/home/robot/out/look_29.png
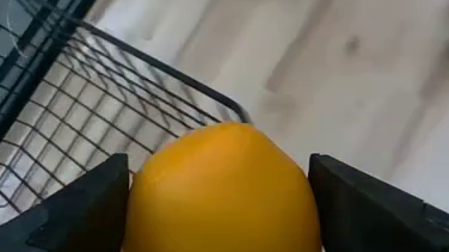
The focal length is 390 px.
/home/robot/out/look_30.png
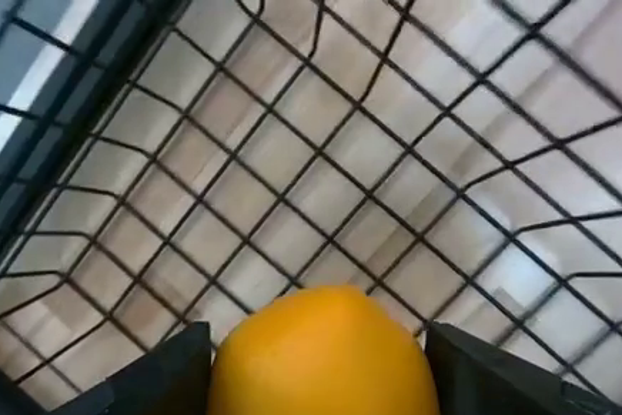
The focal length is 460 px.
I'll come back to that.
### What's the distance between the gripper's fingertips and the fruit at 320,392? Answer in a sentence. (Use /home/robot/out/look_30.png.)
I estimate 2.5 cm.

